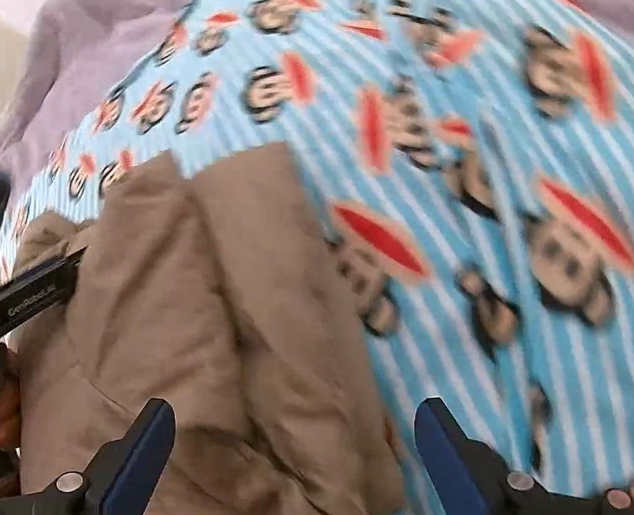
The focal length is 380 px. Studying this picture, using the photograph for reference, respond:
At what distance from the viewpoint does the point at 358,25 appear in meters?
0.304

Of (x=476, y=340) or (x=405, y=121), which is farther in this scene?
(x=405, y=121)

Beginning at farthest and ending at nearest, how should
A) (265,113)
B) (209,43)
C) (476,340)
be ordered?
(209,43) → (265,113) → (476,340)

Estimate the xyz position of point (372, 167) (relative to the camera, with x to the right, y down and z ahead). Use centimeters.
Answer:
(3.7, -6.1, 24.9)

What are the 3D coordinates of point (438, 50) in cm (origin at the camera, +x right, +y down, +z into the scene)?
(9.5, -16.3, 25.5)

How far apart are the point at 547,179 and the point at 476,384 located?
127 millimetres

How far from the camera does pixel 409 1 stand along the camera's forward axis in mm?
285

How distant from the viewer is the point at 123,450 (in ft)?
0.255

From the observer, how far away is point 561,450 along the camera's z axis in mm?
144

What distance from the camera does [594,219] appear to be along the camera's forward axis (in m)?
0.175

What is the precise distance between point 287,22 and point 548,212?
1.041ft

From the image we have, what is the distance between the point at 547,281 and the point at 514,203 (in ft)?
0.161

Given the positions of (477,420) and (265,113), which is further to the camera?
(265,113)

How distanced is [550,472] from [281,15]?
1.498 ft

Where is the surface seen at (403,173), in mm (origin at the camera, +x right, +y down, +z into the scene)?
(55, -55, 237)

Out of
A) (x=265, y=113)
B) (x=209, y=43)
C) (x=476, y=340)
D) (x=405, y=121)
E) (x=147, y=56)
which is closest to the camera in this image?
(x=476, y=340)

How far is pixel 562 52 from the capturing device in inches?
8.02

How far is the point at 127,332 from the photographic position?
6.86 inches

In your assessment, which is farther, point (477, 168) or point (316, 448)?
point (477, 168)

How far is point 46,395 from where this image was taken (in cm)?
17.4

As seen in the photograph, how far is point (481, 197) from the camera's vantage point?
20.9cm

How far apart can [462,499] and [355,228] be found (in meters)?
0.183

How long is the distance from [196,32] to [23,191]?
1.593 feet
